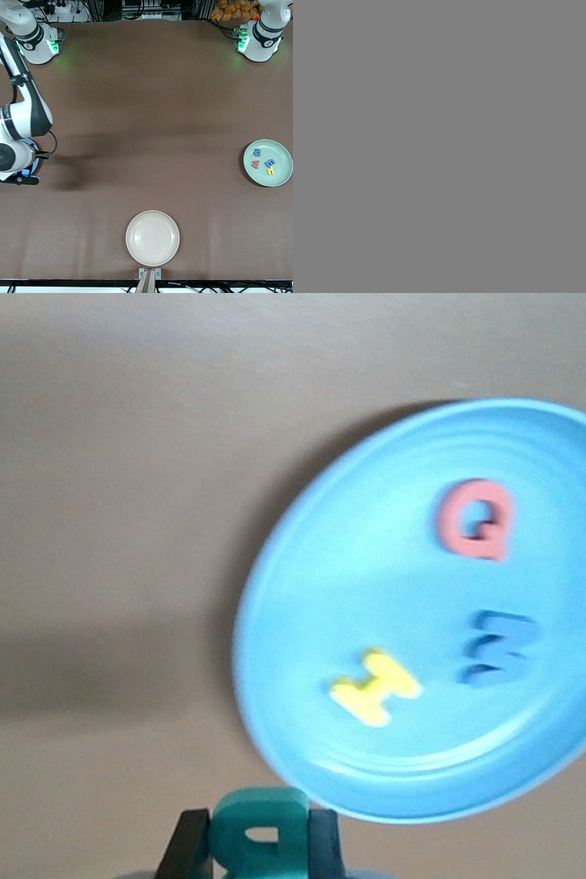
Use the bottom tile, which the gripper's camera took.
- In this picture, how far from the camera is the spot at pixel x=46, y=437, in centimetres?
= 21.4
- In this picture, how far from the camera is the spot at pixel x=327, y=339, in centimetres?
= 22.2
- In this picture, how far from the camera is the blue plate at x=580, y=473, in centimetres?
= 25.3
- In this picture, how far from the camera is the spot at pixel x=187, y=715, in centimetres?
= 26.7
